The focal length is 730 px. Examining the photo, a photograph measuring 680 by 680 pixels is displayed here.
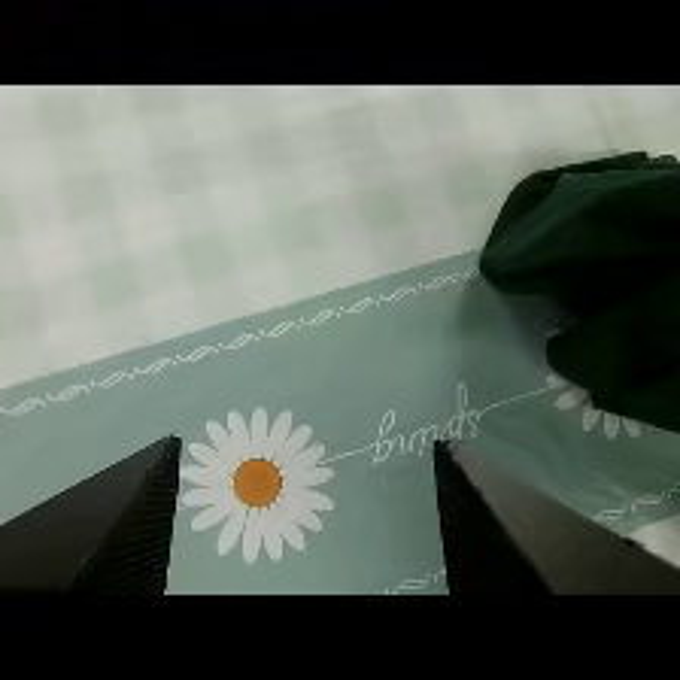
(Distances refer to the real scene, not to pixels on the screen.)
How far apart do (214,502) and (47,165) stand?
0.307 meters

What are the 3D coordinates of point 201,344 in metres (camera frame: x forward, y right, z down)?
(0.583, -0.092, -0.006)

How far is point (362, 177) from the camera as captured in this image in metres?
0.627

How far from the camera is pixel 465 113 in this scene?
0.650m

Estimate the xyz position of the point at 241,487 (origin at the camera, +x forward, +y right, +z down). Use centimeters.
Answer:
(56.5, -5.8, 10.5)

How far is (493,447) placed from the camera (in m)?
0.592

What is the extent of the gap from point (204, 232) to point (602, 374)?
1.103 feet

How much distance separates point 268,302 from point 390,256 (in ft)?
0.362

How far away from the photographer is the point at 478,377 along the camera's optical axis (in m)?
0.603

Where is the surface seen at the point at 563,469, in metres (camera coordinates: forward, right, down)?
(0.595, 0.201, 0.096)

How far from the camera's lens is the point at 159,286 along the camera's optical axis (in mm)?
589

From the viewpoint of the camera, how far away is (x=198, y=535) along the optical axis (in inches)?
21.84

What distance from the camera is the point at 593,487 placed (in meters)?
0.594

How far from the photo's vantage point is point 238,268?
599mm

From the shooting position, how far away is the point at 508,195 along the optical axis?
637 millimetres

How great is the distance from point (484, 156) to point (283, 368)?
0.262m

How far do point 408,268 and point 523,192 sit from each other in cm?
12.0

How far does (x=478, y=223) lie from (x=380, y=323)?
0.414 feet
